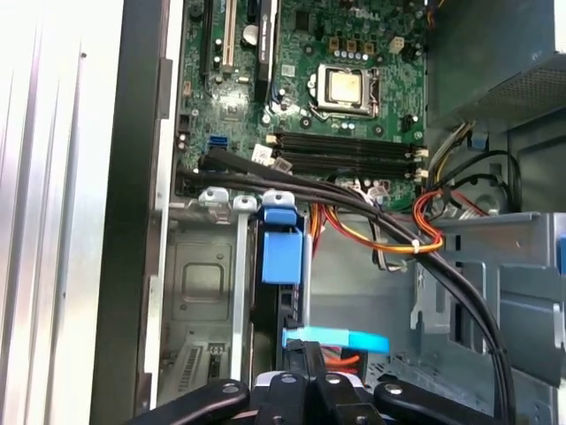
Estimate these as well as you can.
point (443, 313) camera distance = 12.0 inches
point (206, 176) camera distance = 10.9 inches
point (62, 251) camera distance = 12.4 inches
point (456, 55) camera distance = 12.9 inches
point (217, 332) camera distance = 12.8 inches
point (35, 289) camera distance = 12.2 inches
